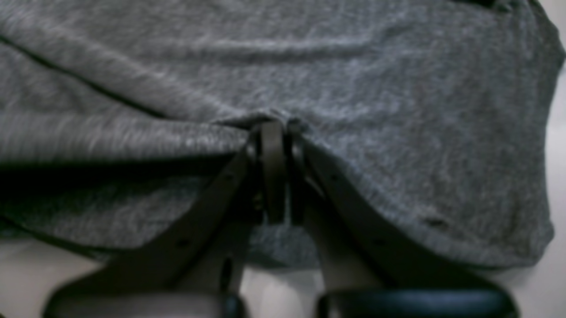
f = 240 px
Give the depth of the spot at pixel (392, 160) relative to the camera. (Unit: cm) About 15.7 centimeters.
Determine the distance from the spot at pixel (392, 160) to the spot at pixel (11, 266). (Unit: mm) About 238 millimeters.
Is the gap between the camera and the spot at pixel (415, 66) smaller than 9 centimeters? No.
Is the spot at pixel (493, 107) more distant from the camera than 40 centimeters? No.
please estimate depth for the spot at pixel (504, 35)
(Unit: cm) About 18.5 centimeters.
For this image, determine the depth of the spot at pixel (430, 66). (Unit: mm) About 173 millimeters.
